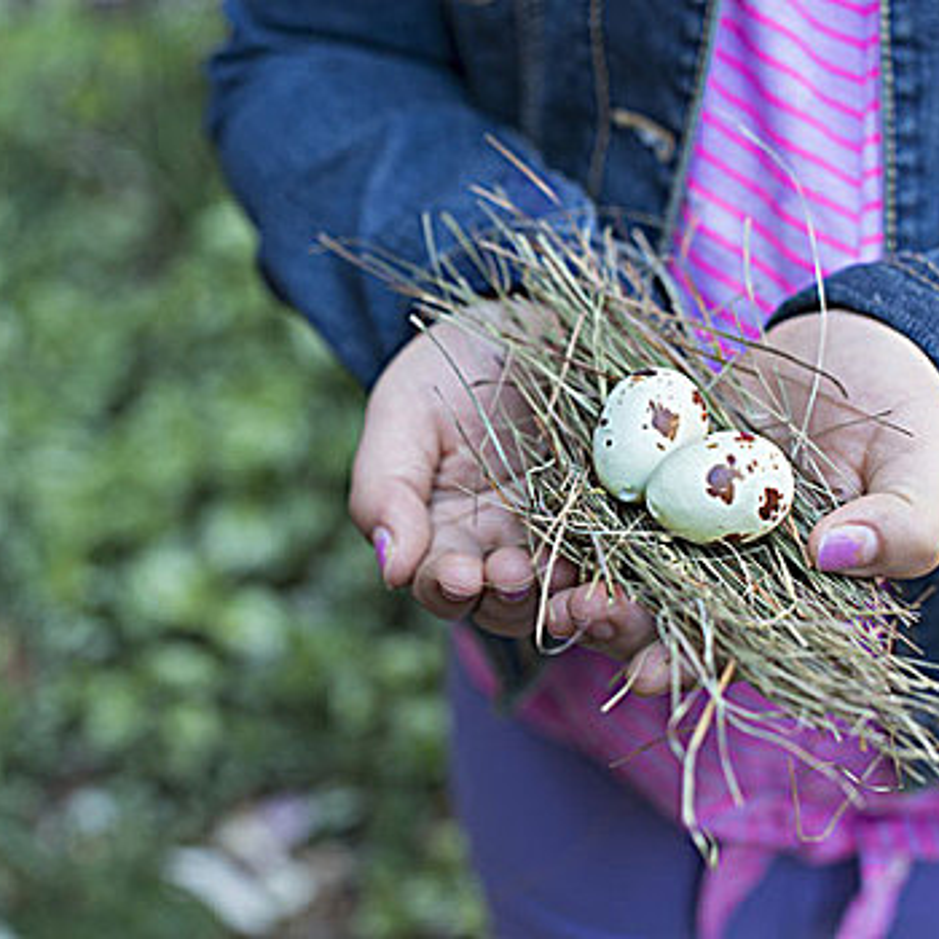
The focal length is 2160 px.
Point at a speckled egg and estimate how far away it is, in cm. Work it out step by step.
Position in the image: (723, 489)
Edge pixels: (647, 503), (792, 476)
Size in the image = sqrt((792 - 647)^2 + (503 - 476)^2) = 147 px
Real size ≈ 3.2 cm
Depth = focal length * real size / size in the image = 2160 * 3.2 / 147 = 47.0 cm
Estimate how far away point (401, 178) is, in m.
0.551
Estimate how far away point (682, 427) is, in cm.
48.3
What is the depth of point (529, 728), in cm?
58.8
